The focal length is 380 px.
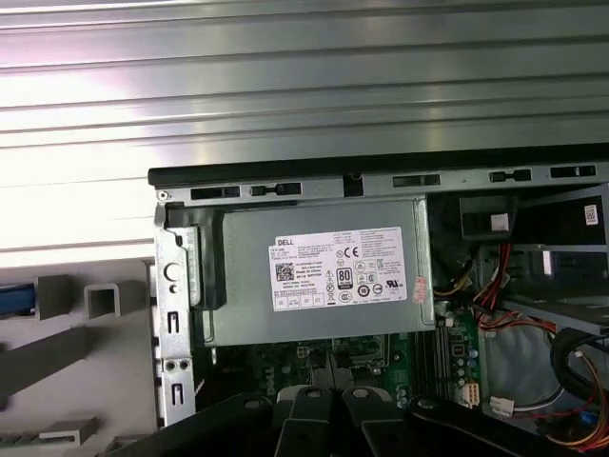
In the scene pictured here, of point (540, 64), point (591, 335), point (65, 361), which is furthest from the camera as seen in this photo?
point (540, 64)

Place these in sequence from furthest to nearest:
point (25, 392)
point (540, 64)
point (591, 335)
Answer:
1. point (540, 64)
2. point (25, 392)
3. point (591, 335)

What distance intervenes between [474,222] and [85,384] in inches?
14.45

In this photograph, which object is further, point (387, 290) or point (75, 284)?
point (75, 284)

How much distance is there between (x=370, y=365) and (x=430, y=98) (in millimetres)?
268

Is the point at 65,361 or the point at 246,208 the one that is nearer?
the point at 246,208

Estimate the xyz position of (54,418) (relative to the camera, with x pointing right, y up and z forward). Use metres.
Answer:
(-0.235, -0.174, 0.351)

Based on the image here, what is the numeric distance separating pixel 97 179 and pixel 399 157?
302 millimetres

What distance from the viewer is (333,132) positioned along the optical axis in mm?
375

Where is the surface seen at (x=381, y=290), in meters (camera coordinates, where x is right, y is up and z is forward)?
(0.044, -0.033, 0.216)

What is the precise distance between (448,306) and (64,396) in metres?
0.373

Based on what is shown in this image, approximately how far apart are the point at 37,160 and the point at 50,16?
0.477ft

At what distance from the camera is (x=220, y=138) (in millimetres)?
372

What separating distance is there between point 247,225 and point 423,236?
0.333 ft

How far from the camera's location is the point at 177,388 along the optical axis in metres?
0.196

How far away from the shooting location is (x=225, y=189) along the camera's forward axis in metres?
0.206

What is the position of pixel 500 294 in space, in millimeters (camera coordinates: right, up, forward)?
(175, -54, 332)

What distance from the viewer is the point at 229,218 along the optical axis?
213 mm

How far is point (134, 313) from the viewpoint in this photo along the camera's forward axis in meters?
0.358

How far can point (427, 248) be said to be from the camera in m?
0.218

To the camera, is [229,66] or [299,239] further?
[229,66]

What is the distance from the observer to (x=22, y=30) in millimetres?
372

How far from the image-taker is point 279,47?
0.376 meters
